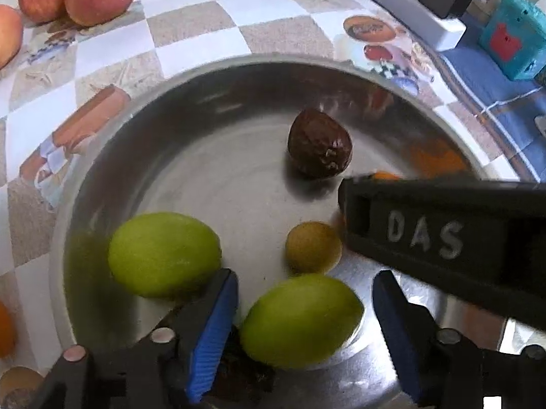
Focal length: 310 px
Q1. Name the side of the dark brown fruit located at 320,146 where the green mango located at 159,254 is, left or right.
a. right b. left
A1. b. left

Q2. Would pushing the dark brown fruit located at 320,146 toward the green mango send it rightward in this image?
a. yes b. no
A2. b. no

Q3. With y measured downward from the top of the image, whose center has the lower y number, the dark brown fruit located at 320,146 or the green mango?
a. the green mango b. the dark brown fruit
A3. b. the dark brown fruit

